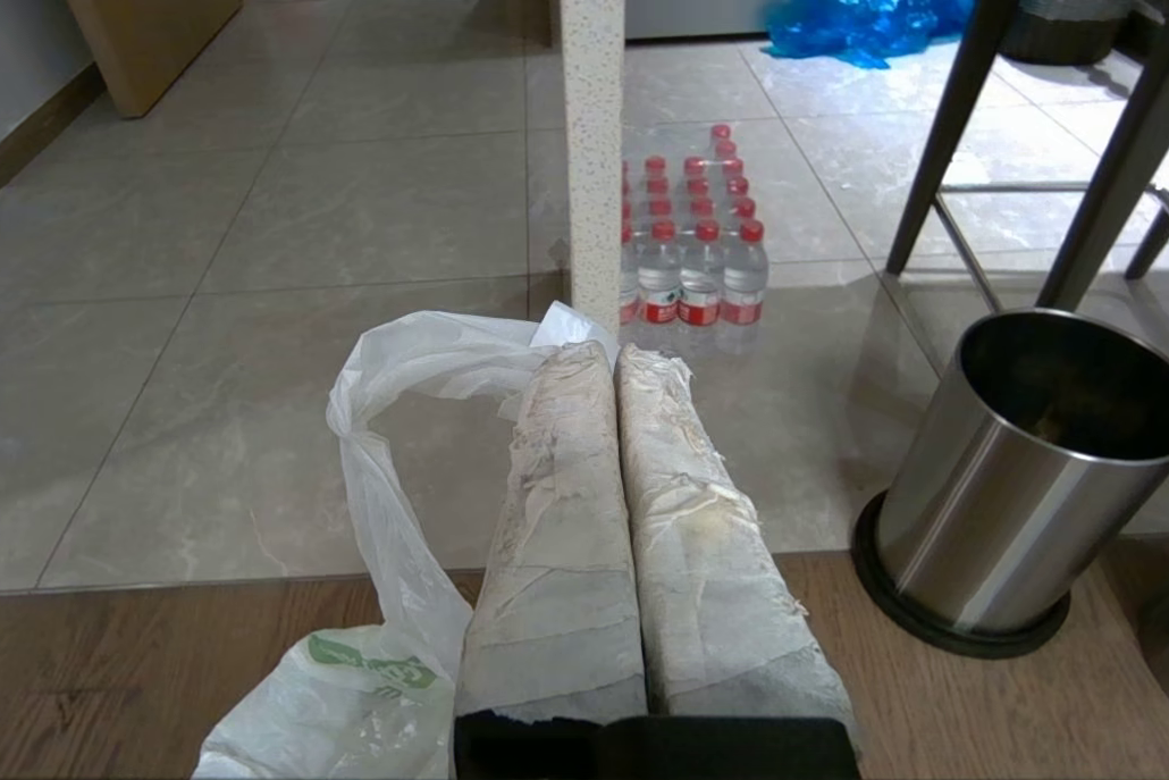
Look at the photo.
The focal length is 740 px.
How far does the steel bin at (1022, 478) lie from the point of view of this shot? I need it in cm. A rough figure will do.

63 centimeters.

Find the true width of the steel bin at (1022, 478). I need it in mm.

198 millimeters.

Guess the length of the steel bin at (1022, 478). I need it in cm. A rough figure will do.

33 centimeters.

